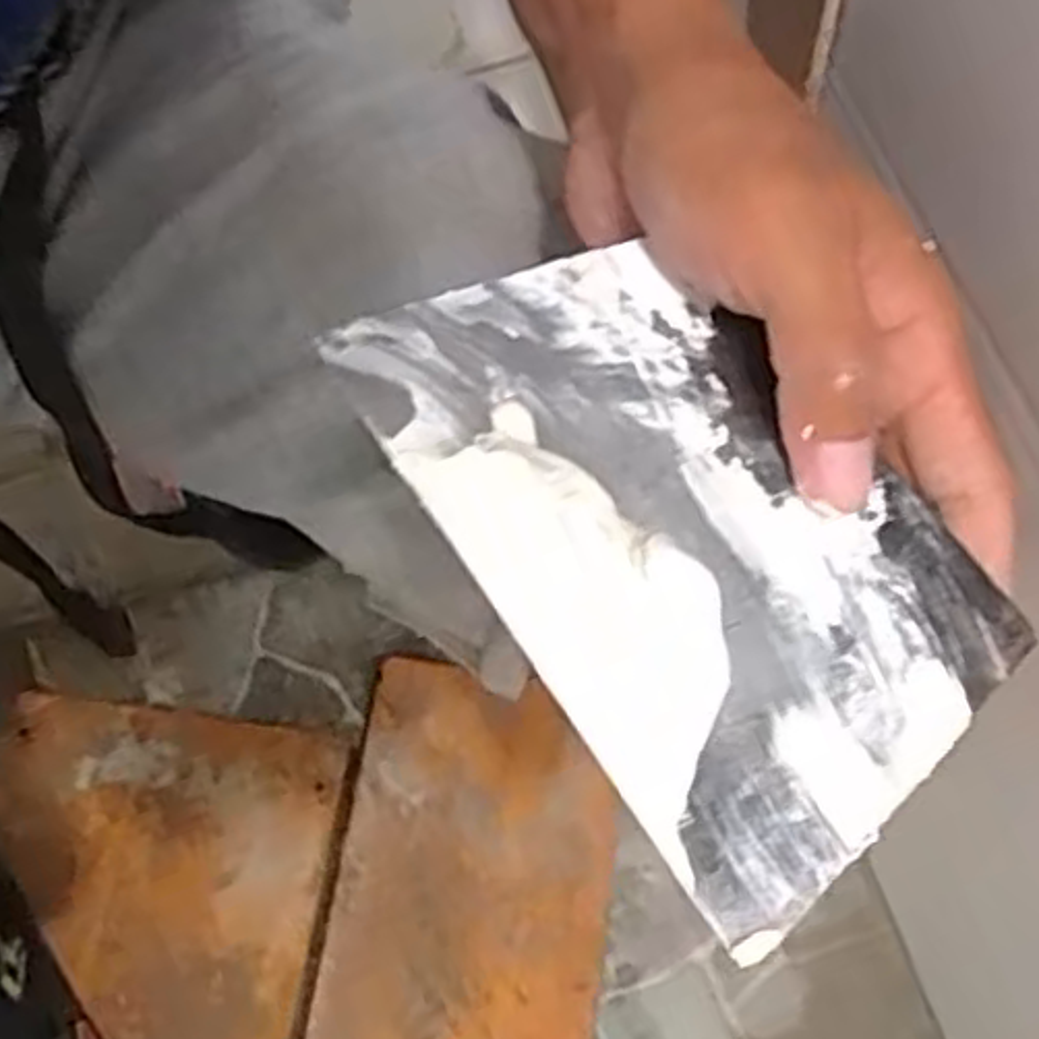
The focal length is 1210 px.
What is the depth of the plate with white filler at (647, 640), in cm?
24.1
